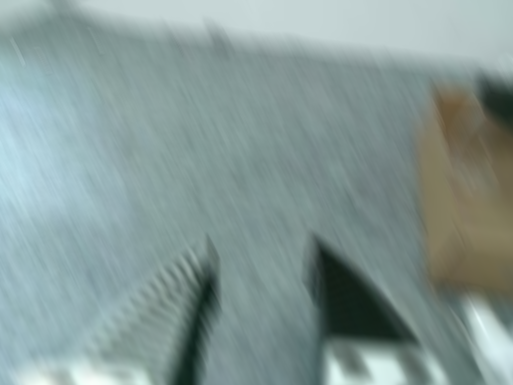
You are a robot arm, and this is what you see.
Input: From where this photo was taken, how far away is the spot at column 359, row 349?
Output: 7.7cm or so.
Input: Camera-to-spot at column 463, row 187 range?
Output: Depth: 28.3cm.
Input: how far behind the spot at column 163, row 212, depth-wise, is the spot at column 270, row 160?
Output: My estimate is 4.8cm.
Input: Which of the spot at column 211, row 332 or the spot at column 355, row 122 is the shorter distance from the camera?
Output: The nearer one is the spot at column 211, row 332.
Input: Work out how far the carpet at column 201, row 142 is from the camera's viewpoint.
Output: Approximately 31.0cm.
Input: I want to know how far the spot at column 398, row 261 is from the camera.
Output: Somewhere near 24.0cm.
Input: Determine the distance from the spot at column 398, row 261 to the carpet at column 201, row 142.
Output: Close to 17.7cm.
